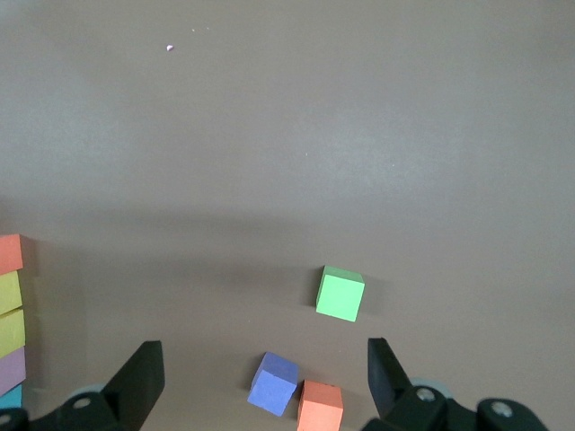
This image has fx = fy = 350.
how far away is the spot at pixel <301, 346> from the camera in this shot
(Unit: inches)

22.8 in

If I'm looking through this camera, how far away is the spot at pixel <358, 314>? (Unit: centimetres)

57.0 cm

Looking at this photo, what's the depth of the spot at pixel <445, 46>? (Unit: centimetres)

52.3 cm

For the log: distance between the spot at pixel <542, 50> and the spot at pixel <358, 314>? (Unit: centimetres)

49.2 cm

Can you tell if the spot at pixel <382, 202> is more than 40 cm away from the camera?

yes

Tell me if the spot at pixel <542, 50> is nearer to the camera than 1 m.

yes

